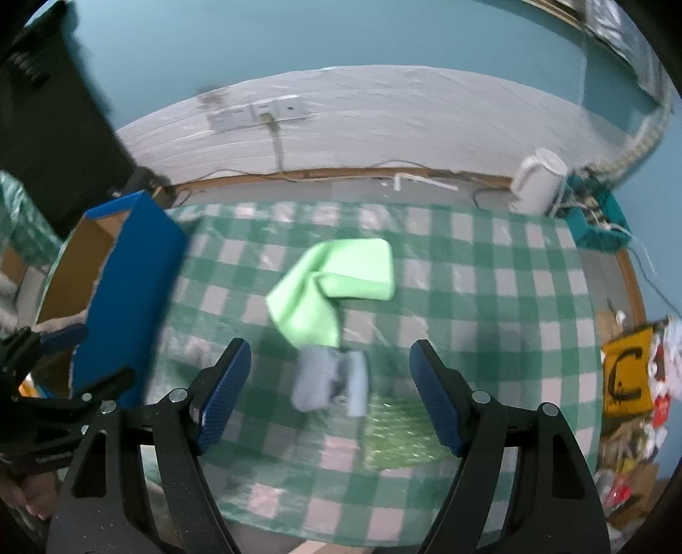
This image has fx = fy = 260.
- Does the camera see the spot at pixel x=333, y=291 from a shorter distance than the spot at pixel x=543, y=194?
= Yep.
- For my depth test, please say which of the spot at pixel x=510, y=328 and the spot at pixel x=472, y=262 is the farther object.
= spot at pixel x=472, y=262
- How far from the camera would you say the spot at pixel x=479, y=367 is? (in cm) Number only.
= 24.0
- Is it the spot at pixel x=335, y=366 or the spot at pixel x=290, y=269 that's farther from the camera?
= spot at pixel x=290, y=269
